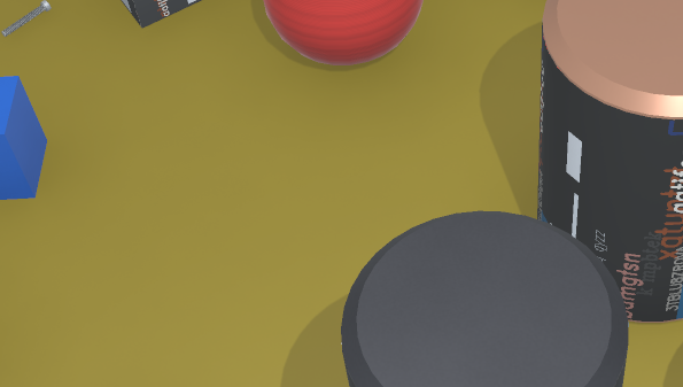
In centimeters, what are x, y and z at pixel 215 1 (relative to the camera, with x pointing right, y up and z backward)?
(-5.4, 8.2, -54.3)

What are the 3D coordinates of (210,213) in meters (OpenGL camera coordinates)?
(-0.049, -0.007, -0.470)

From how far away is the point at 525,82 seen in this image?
1.624ft

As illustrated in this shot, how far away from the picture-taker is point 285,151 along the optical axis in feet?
1.594

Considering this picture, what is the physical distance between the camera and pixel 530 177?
46.5 cm

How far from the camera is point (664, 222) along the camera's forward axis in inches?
14.66

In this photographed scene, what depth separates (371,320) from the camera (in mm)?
287

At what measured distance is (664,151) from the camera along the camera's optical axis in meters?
0.348

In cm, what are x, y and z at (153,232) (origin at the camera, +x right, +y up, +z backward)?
(-7.0, -1.4, -46.7)

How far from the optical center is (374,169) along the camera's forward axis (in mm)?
475

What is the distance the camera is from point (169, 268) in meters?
0.456

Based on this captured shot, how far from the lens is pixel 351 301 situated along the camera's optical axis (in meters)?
0.294
